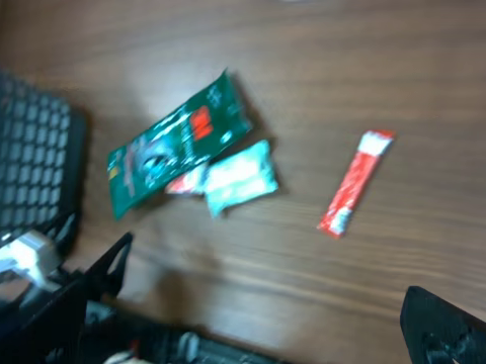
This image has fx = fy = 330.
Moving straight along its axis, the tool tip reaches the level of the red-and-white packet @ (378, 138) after 14 in.
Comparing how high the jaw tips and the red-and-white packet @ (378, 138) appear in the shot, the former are lower.
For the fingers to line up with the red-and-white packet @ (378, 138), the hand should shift 7 in to the right.
